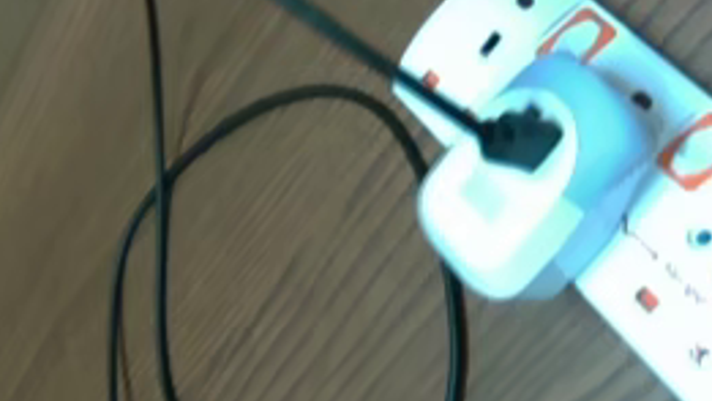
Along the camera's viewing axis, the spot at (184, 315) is 42 cm out.
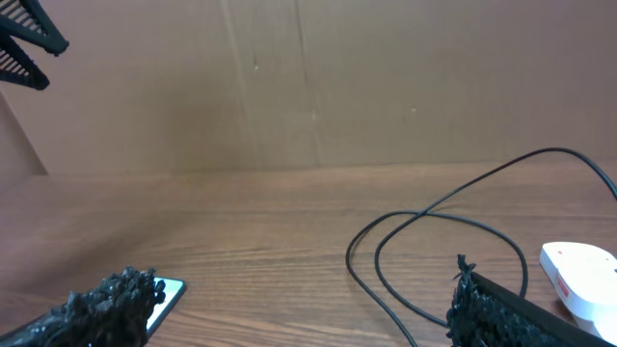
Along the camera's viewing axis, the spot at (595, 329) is 27 cm out.
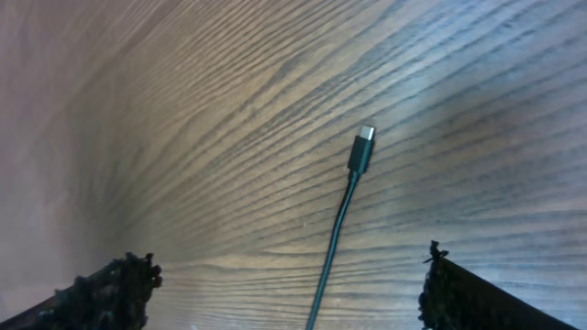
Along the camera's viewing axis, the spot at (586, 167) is 13 cm out.
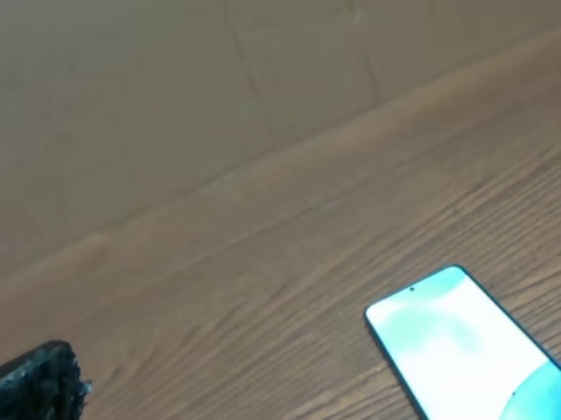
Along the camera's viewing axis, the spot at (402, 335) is 32 cm out.
